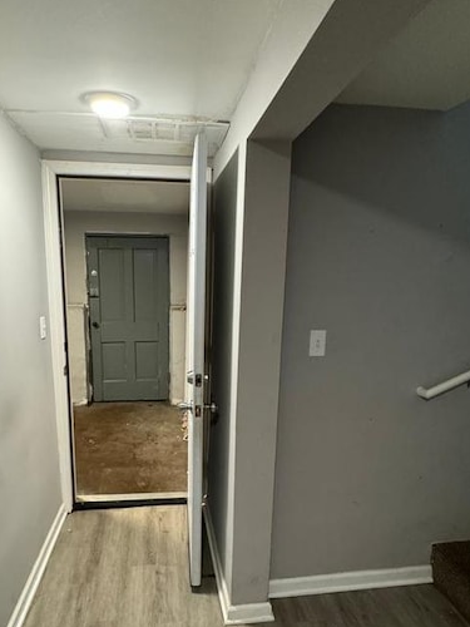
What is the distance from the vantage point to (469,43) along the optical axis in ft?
3.97

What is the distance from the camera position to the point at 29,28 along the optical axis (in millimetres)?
1129

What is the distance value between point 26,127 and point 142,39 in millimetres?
904

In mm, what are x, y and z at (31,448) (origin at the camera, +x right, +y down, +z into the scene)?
(-962, 649, 1755)

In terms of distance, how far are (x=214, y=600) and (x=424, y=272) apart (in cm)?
166

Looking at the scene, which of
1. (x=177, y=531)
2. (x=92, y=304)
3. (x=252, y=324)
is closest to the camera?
(x=252, y=324)

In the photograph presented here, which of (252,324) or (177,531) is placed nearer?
(252,324)

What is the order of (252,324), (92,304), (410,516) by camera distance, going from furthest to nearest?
1. (92,304)
2. (410,516)
3. (252,324)

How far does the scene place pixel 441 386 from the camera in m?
1.68

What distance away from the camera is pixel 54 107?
1.62 meters

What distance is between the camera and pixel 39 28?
1.13 m

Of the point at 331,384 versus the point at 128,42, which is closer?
the point at 128,42

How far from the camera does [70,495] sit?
2.26 metres

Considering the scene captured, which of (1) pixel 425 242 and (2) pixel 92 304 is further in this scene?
(2) pixel 92 304

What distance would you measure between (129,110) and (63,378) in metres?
1.45

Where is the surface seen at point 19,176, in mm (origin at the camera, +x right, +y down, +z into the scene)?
(-956, -579, 1796)

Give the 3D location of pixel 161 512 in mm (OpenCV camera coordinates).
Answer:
(-468, 1260, 2329)

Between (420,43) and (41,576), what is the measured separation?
2.45 meters

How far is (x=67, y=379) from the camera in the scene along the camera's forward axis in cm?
230

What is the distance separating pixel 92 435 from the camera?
136 inches

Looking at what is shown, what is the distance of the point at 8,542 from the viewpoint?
1409 millimetres

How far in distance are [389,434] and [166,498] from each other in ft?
4.95

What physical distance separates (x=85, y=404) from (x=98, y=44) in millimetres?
3790
